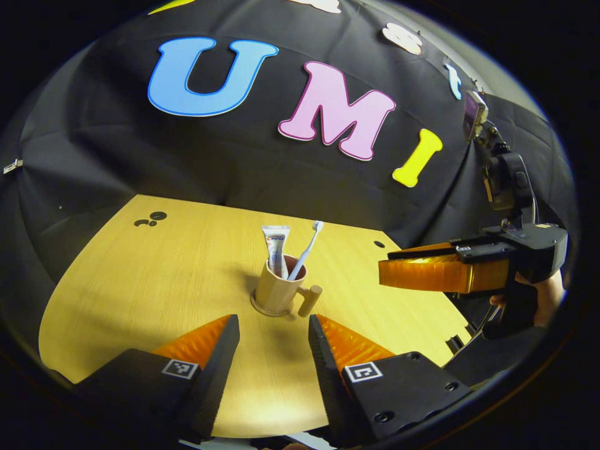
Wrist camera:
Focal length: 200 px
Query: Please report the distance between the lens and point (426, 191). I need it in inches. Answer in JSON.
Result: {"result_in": 32.6}
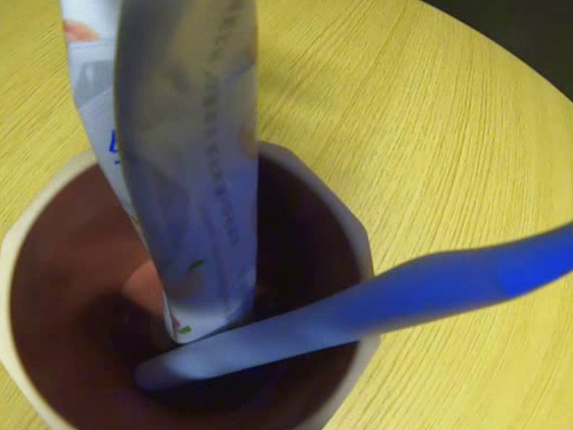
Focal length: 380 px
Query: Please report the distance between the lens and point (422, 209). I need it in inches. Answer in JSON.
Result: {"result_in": 8.1}
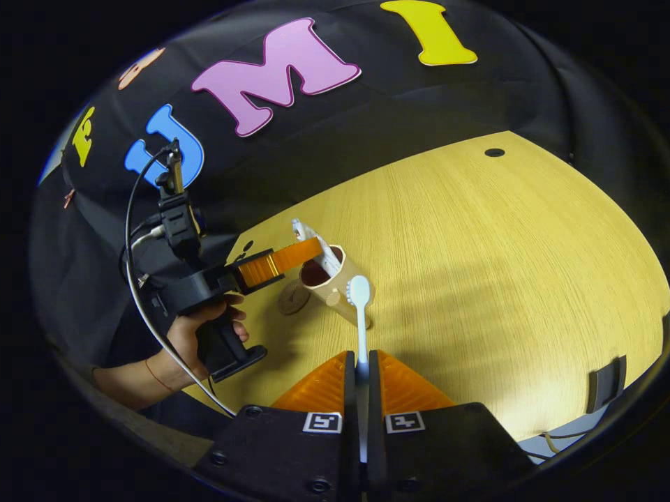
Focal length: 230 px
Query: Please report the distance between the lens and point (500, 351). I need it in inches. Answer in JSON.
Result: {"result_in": 6.6}
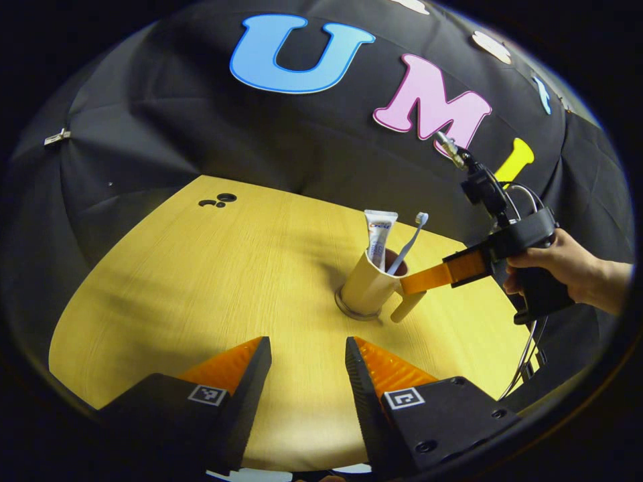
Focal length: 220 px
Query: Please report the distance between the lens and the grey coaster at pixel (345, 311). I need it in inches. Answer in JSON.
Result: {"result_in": 13.2}
